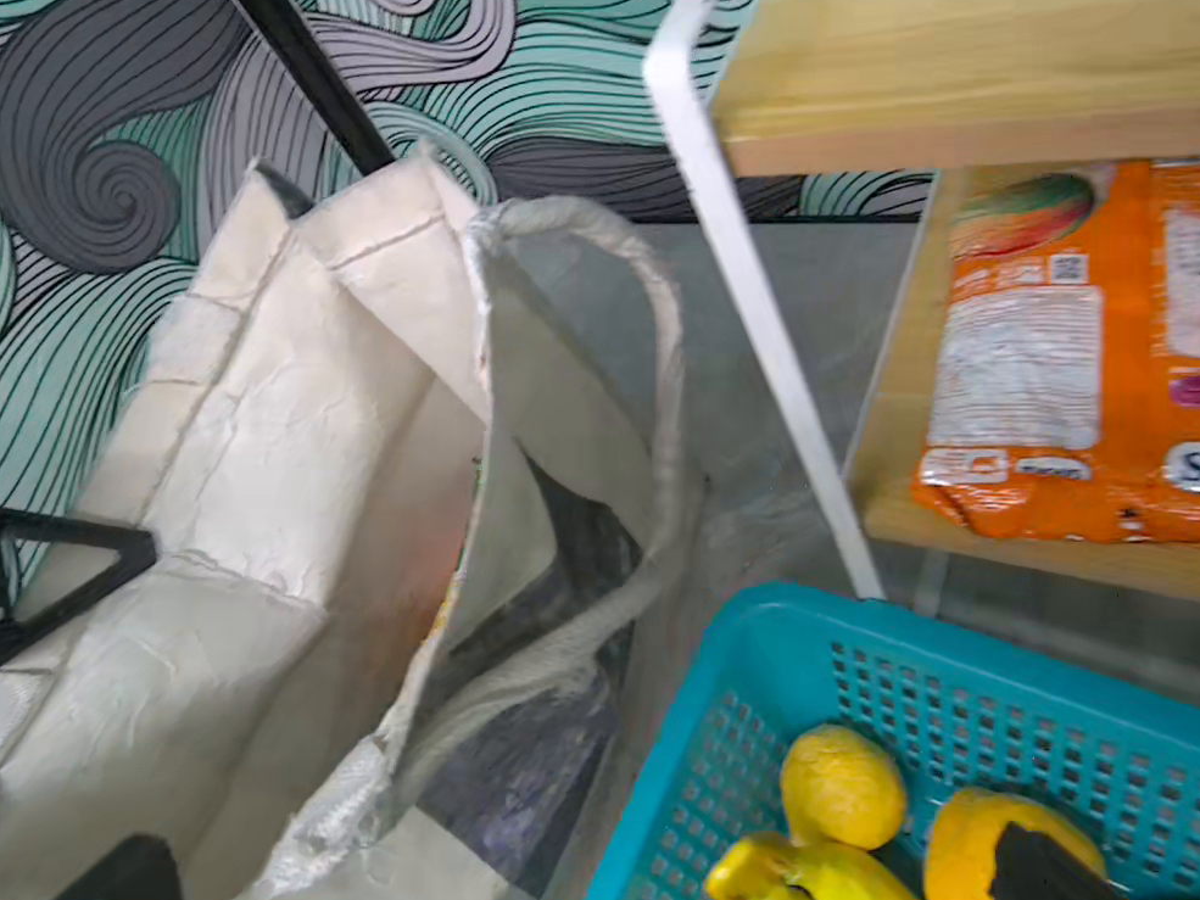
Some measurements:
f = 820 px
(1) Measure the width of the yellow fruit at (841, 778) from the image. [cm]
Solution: 5.4 cm.
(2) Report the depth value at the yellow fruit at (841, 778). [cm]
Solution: 37.0 cm.
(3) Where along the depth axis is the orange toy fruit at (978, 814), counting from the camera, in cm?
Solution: 33.6 cm.
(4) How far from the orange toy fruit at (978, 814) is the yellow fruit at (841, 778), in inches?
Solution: 2.2 in.
